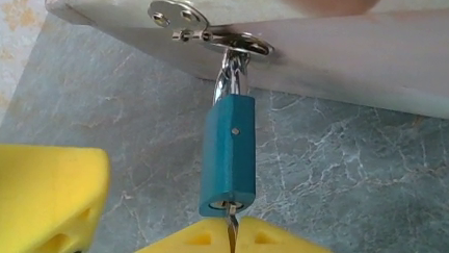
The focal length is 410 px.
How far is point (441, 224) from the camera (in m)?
0.110
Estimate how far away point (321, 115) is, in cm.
15.5
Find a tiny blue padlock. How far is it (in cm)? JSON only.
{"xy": [229, 140], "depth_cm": 9.3}
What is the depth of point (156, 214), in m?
0.211
